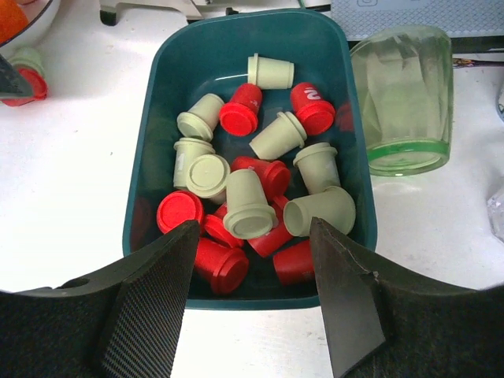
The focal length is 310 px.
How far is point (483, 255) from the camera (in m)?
0.229
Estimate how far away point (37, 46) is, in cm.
39.7
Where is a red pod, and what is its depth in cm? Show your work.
Pixel: (316, 113)
Endpoints: (297, 84), (326, 129)
Span in the image = √((326 - 297)² + (129 - 84)²) = 54 px
Physical span ≈ 4.9 cm
Depth = focal length × physical span / span in the image = 310 × 4.9 / 54 = 28.1 cm
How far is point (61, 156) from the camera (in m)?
0.325
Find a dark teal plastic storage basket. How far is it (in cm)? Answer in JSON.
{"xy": [201, 59], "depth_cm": 30.3}
